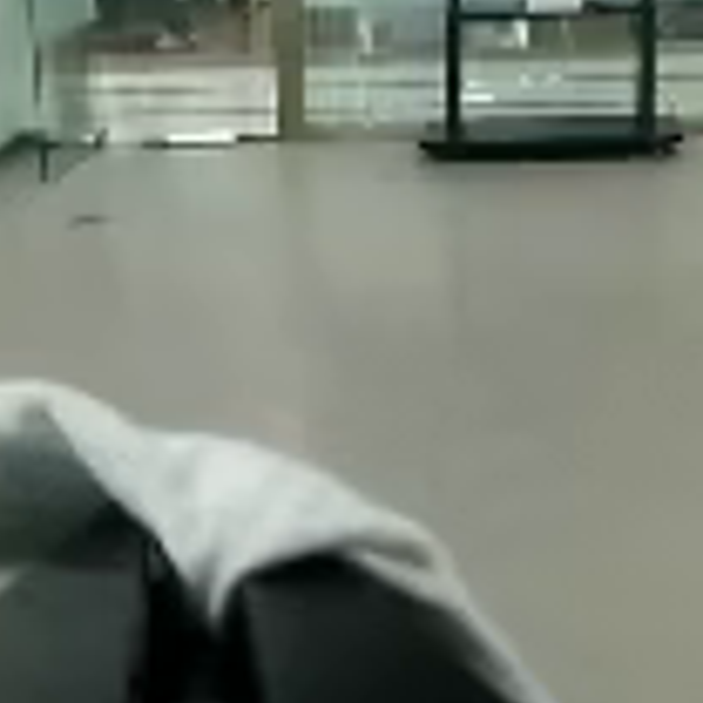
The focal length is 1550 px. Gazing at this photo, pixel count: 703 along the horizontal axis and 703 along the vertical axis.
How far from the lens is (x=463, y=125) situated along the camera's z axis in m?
3.908

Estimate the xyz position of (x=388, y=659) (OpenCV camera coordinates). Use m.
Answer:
(0.003, 0.024, 0.122)

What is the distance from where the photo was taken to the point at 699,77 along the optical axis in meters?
3.948

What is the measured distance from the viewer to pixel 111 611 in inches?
5.06

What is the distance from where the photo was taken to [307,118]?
12.823 feet

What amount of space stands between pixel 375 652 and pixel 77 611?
2.5 centimetres

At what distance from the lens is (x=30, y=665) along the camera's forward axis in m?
0.116

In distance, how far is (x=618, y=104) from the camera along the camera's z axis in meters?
3.922

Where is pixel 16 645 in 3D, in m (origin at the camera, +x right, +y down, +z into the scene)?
(-0.026, 0.023, 0.119)

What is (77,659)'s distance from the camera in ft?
0.388

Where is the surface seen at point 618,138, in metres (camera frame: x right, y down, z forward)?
(0.643, -0.519, 3.876)

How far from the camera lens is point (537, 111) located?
3.923m

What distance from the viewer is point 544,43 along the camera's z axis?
152.23 inches
